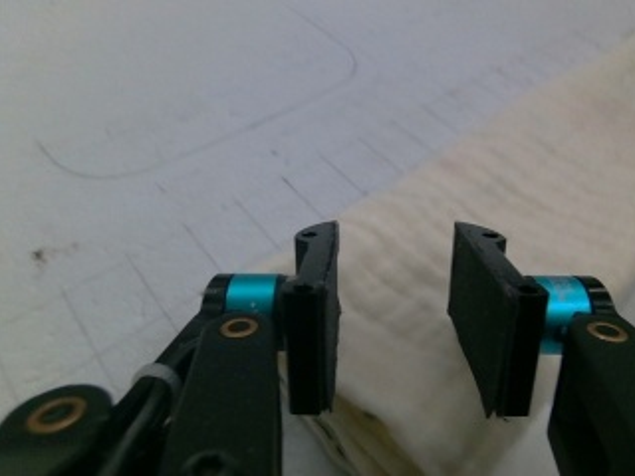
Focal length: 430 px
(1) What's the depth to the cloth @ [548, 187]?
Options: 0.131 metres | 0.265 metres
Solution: 0.131 metres
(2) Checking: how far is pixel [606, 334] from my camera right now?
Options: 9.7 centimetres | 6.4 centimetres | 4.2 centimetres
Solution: 6.4 centimetres
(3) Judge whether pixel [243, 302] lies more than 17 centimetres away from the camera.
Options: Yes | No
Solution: No
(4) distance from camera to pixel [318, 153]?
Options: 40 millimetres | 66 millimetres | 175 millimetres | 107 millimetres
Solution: 175 millimetres
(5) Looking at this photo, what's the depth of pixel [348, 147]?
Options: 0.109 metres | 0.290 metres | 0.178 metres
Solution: 0.178 metres
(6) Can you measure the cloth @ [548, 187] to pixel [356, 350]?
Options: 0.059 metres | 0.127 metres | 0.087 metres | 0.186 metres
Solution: 0.087 metres
